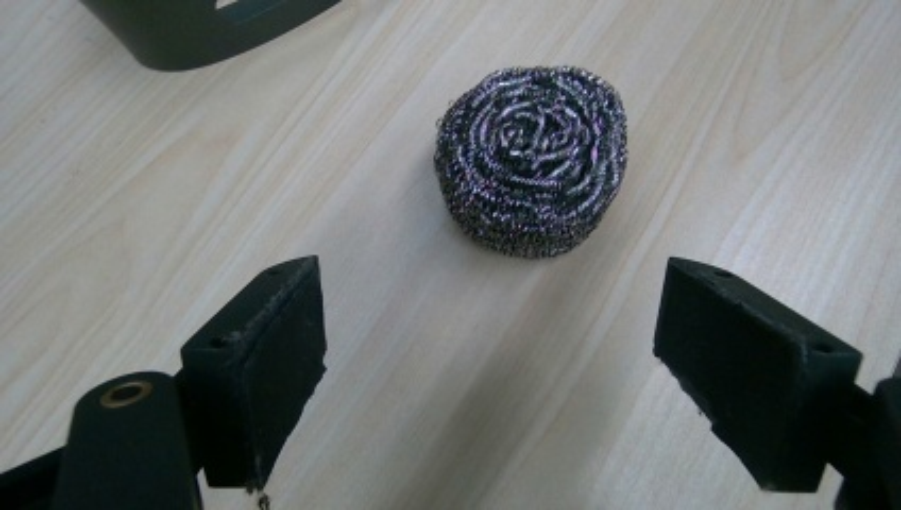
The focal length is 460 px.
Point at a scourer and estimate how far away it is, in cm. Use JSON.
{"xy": [532, 160], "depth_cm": 12.7}
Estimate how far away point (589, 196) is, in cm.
12.7
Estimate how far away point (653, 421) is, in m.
0.143
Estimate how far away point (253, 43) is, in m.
0.198
